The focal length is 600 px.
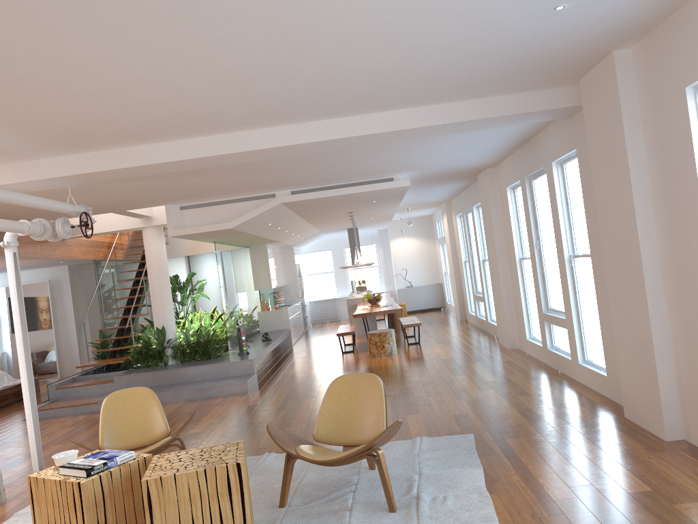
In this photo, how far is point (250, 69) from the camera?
12.2ft

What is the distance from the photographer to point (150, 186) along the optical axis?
679cm

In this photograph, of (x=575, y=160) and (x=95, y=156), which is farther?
(x=575, y=160)

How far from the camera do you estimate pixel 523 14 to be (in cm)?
341

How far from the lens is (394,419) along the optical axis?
5863mm

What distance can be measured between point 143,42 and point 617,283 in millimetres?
3811

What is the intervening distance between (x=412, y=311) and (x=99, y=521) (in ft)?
47.9

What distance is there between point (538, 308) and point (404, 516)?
460 centimetres

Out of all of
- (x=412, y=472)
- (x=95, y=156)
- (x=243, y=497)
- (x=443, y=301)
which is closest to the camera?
(x=243, y=497)

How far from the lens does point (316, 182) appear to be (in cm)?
813

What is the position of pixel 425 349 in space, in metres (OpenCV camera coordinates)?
(1.26, 1.46, 10.06)

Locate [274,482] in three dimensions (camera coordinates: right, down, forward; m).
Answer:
(-0.56, 1.64, 4.50)

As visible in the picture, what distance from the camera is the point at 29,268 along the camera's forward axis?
1229 cm

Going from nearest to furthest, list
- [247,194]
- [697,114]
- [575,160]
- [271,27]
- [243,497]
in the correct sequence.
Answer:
[271,27] < [243,497] < [697,114] < [575,160] < [247,194]

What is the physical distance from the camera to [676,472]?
3.72 meters

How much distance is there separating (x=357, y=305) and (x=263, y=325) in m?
2.14

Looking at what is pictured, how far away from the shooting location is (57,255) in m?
9.58

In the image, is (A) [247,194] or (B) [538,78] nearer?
(B) [538,78]

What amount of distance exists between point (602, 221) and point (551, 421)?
1.72 meters

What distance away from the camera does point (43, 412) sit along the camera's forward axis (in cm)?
835

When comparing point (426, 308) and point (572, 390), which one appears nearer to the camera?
point (572, 390)

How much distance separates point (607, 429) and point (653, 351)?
2.64 ft

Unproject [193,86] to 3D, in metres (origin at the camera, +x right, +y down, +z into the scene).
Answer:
(-1.00, -1.13, 3.89)
